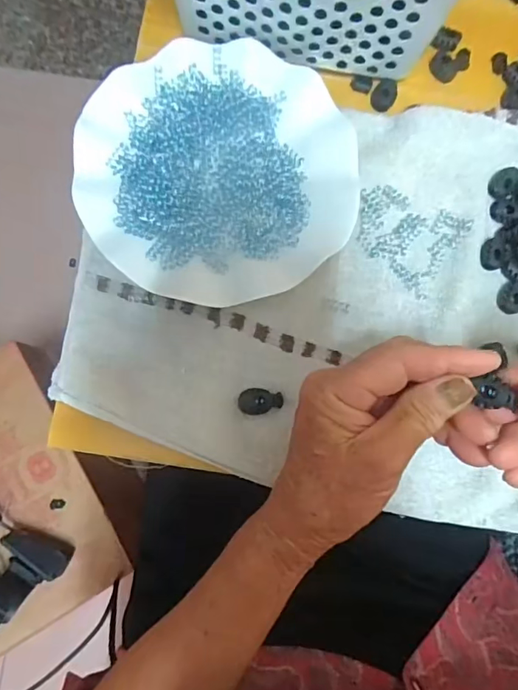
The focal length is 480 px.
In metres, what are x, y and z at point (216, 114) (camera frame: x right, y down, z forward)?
(-0.029, -0.159, 0.330)

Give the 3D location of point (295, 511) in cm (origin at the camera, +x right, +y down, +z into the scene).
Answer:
(1.8, 8.3, 23.9)

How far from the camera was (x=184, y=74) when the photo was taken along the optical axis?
1.084 feet

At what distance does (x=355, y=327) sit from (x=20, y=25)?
38.51 inches

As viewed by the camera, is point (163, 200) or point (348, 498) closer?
point (348, 498)

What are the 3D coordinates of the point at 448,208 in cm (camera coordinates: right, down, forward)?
(13.4, -9.7, 33.8)

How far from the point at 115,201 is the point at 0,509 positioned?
1.369 ft

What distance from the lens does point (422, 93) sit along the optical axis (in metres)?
0.365

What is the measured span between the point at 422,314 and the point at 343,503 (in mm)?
155

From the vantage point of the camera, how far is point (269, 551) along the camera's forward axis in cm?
24.8

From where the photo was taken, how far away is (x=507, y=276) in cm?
33.4

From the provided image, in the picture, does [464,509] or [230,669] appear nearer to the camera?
[230,669]

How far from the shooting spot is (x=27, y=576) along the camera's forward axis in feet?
1.646

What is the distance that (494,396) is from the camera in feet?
0.767

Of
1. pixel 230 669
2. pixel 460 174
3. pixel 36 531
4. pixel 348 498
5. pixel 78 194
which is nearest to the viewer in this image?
pixel 348 498

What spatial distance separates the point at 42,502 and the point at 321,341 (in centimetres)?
41.5

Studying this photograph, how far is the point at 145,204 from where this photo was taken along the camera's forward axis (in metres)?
0.314

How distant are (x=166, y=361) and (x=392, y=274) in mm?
166

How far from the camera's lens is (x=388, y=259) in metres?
0.334

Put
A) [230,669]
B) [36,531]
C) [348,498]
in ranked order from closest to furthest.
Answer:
1. [348,498]
2. [230,669]
3. [36,531]

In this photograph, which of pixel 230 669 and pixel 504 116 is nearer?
pixel 230 669

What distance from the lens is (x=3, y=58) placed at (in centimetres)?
89.0

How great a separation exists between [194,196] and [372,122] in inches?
5.57
